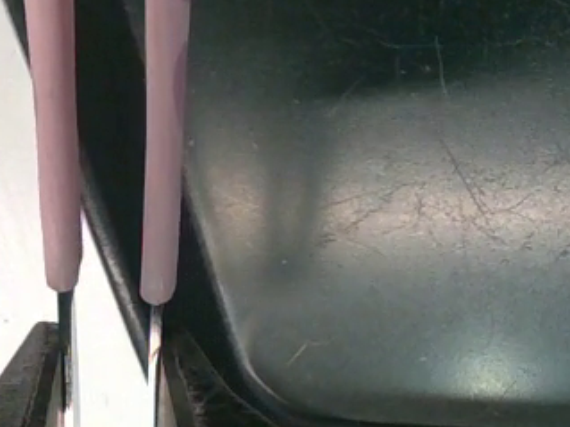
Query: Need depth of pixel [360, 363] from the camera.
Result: 20.5 cm
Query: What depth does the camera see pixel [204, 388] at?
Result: 10.7 cm
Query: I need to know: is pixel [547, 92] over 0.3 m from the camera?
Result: Nope
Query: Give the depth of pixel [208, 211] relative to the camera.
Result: 19.5 cm
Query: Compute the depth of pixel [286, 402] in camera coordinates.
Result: 22.0 cm
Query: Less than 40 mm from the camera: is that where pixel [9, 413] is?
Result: Nope
